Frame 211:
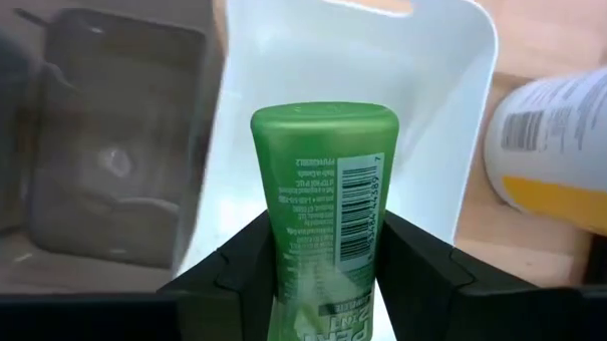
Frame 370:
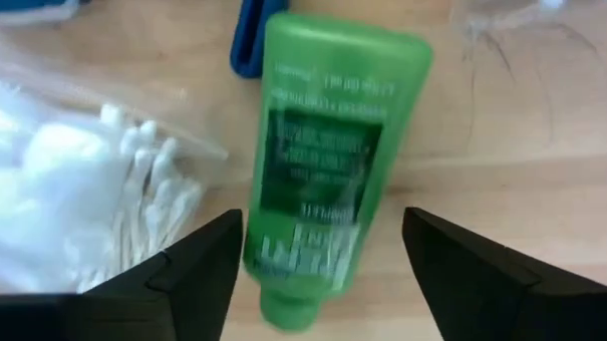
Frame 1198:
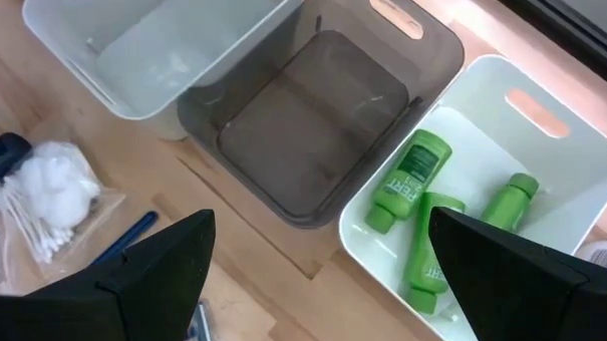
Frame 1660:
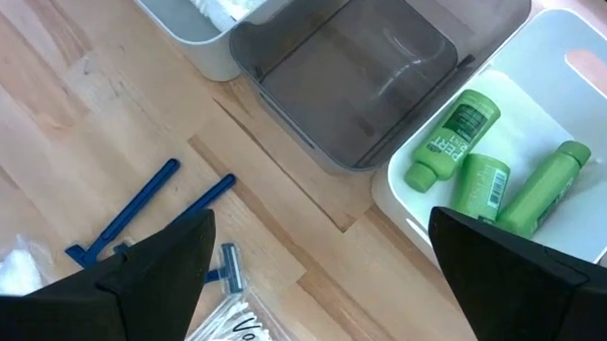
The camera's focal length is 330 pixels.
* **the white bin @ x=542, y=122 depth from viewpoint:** 302 mm.
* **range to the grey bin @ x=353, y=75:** 306 mm.
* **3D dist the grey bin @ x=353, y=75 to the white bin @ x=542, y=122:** 179 mm.
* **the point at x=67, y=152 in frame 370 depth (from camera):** 85 mm.
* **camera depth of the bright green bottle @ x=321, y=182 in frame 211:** 77 mm.
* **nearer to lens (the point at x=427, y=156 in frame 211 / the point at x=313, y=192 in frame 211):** The point at x=313, y=192 in frame 211.
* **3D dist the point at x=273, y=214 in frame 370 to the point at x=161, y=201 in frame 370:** 41 mm.
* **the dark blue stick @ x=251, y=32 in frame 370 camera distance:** 85 mm.
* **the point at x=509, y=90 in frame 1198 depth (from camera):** 269 mm.
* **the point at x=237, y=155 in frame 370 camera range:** 104 mm.
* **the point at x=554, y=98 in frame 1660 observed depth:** 290 mm.
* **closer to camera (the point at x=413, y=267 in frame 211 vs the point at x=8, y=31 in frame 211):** The point at x=413, y=267 in frame 211.
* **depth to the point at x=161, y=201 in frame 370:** 100 mm.
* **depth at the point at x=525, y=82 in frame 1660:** 300 mm.
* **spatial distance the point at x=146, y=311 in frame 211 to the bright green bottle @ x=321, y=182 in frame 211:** 50 mm.
